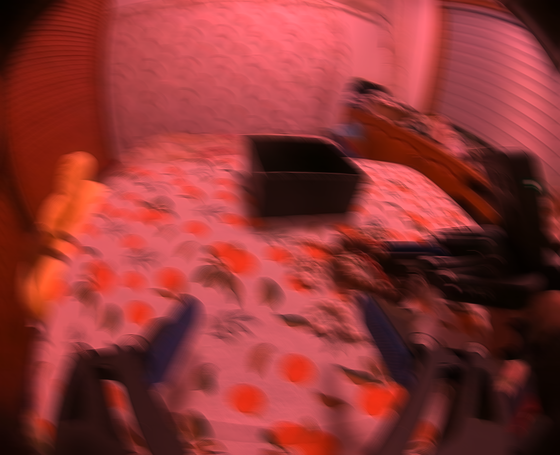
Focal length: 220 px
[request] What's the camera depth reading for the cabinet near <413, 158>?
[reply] Roughly 131.2 cm
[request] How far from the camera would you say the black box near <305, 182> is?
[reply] Roughly 21.6 cm
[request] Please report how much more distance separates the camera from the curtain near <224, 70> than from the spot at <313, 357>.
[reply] Roughly 132.0 cm
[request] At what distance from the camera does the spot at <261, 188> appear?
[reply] Roughly 21.0 cm
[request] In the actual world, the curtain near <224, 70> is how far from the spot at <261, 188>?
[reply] Roughly 197.6 cm
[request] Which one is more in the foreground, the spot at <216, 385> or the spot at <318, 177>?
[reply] The spot at <216, 385>
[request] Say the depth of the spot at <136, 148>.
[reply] Roughly 100.2 cm
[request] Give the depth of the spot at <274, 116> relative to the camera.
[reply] Roughly 189.6 cm
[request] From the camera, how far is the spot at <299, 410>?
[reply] Roughly 10.5 cm
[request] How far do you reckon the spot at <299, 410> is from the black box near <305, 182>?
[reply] Roughly 20.1 cm
